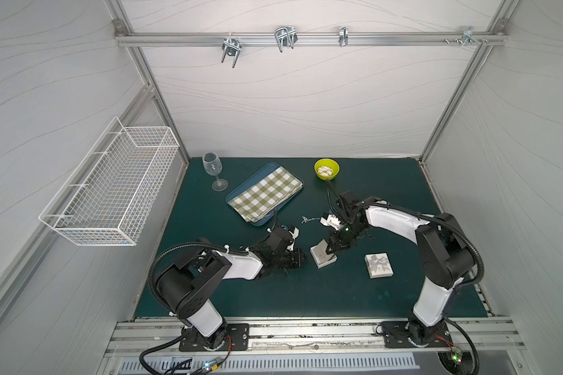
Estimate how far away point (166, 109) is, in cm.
103.4
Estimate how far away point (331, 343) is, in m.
0.745
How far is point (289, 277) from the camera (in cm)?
86.7
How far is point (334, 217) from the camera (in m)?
0.869
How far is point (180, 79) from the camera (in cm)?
93.8
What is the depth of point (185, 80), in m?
0.949
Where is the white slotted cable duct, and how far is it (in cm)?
(171, 365), 73.0 cm
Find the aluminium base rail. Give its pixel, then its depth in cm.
(270, 337), 76.4 cm
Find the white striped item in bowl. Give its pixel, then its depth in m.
(325, 170), 1.153 m
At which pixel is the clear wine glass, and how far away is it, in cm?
(211, 163), 99.7 cm
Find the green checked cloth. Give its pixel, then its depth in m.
(260, 199), 1.077 m
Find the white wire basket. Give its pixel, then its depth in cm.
(110, 197), 70.0 cm
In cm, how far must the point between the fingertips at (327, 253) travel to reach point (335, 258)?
3.8
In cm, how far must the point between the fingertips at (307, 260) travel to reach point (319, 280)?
8.0
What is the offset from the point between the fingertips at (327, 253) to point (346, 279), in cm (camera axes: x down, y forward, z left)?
8.5, -1.9, -6.4
